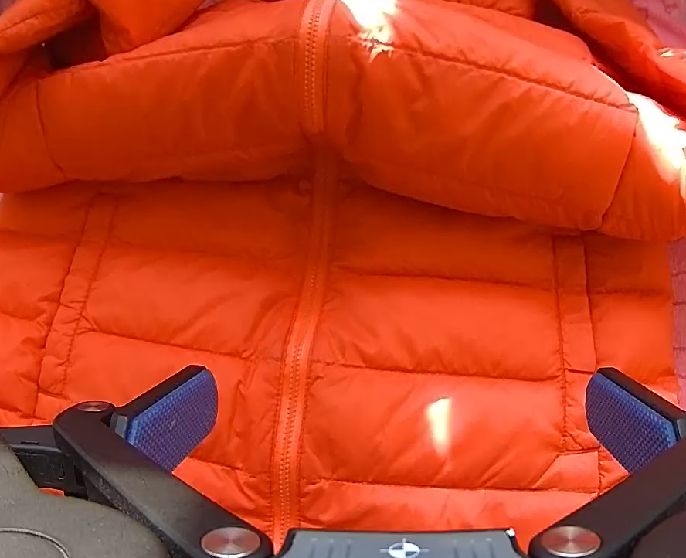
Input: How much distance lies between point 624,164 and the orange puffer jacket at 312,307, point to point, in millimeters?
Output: 176 millimeters
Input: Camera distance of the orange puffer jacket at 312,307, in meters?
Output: 0.31 meters
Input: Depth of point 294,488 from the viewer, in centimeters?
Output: 27 centimeters
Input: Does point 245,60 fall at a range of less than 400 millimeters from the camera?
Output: yes
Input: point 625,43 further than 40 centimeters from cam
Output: no
